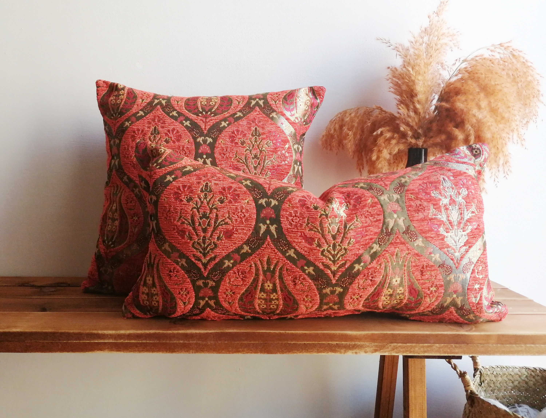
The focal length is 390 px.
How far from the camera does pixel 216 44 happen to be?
1146 mm

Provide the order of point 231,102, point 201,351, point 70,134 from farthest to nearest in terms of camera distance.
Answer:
point 70,134 → point 231,102 → point 201,351

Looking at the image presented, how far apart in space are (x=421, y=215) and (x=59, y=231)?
1011 millimetres

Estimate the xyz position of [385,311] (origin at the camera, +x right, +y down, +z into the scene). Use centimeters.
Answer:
(22, 20, 75)

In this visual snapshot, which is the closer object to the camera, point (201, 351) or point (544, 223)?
point (201, 351)

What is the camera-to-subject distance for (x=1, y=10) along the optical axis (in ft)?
3.61

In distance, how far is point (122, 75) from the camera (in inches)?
44.8

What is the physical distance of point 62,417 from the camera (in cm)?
119

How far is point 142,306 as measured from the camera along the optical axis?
74cm

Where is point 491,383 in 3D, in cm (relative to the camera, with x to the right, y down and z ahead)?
(61, 49, 110)

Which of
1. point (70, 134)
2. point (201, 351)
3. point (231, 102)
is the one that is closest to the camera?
point (201, 351)

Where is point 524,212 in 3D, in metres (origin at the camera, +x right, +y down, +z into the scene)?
(0.83, 0.01, 1.28)

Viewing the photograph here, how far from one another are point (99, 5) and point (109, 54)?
0.45 ft

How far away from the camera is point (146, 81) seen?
1.14 meters

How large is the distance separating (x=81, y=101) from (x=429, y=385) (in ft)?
4.59

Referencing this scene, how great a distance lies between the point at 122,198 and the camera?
88 centimetres

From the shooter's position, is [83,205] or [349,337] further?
[83,205]

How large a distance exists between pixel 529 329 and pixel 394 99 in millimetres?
723

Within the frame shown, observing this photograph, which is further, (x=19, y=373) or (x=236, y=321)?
(x=19, y=373)

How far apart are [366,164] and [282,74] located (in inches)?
14.3

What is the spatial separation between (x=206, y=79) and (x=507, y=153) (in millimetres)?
842

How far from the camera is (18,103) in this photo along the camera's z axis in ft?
3.70

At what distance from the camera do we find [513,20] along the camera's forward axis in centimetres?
121
